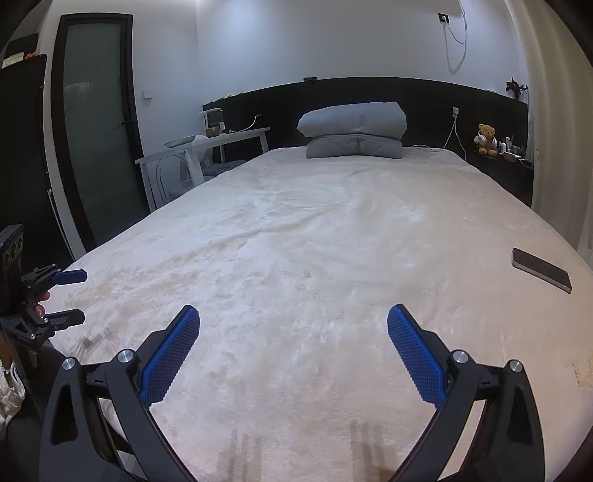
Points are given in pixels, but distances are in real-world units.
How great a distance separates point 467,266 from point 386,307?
18.4 centimetres

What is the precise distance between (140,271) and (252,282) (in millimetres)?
265

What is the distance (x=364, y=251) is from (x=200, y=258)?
12.33 inches

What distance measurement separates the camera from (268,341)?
0.256 meters

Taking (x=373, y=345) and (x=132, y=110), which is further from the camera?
(x=132, y=110)

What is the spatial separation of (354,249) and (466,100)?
1.827 m

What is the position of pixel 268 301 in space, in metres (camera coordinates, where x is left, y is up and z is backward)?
(0.039, -0.085, -0.319)

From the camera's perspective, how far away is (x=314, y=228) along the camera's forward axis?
1.598 feet

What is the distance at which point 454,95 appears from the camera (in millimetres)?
1220

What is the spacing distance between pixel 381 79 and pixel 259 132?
110.4 centimetres

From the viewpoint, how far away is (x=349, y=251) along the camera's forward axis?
40.3cm

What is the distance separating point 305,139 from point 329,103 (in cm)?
37.3

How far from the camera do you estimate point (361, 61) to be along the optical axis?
1.389 metres

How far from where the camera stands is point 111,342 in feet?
0.826

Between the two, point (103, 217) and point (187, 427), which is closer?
point (187, 427)

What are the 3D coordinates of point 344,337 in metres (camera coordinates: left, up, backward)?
(-0.056, -0.111, -0.249)

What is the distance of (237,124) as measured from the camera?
1.939 metres

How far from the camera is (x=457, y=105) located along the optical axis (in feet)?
4.096

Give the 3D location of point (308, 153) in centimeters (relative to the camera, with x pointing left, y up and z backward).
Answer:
(-8.2, 56.6, -144.6)

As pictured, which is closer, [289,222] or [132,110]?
[289,222]

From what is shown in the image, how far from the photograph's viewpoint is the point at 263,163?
1.353 m

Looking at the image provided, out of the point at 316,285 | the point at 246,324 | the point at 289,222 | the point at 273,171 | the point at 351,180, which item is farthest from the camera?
the point at 273,171

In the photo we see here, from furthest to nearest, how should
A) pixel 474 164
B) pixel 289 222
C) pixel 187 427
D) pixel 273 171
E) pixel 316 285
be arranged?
pixel 474 164, pixel 273 171, pixel 289 222, pixel 316 285, pixel 187 427
